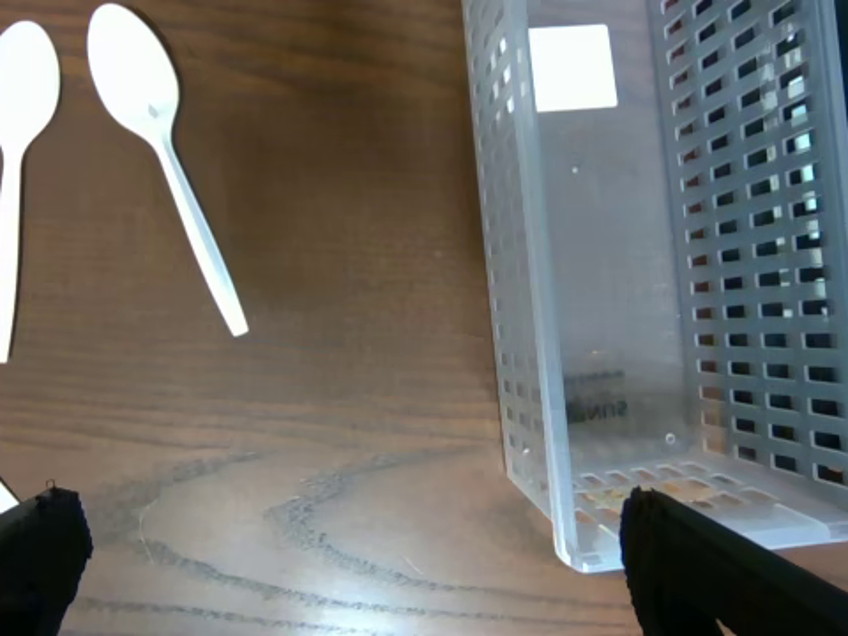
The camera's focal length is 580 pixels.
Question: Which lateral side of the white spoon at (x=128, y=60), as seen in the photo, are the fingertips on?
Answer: right

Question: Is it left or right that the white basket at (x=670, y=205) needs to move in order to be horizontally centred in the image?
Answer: left

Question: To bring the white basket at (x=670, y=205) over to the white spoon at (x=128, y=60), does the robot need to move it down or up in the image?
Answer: up

